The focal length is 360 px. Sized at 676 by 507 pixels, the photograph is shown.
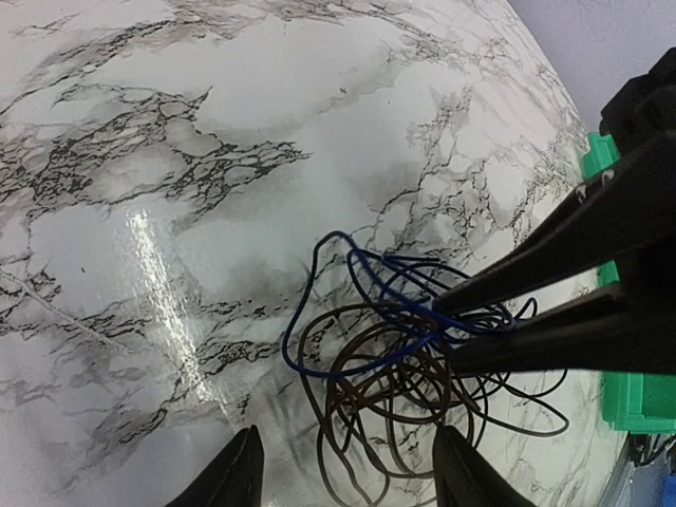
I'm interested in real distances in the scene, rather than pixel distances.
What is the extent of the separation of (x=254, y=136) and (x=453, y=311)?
114mm

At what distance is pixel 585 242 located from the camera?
0.069 m

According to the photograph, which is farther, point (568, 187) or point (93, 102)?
point (568, 187)

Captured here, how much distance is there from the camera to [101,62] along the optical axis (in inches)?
4.71

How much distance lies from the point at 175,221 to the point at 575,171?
43.2cm

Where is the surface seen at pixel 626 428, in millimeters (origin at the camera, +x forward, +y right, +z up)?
(233, 261, -155)

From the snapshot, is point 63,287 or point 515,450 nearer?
point 63,287

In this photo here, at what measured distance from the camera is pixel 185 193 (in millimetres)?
130

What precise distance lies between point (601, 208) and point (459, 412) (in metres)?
0.141

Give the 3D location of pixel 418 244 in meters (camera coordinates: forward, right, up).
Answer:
(0.186, 0.039, 0.009)

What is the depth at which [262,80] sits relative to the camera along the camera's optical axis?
0.532ft

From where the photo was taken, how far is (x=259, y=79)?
16.1 centimetres

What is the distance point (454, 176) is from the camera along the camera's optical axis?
220 mm

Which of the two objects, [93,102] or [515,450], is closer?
[93,102]

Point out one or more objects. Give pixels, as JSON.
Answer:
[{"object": "cables", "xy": [412, 364]}]

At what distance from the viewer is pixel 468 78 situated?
27.6cm

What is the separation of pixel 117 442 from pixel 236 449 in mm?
55

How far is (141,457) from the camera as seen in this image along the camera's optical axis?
9.6 centimetres
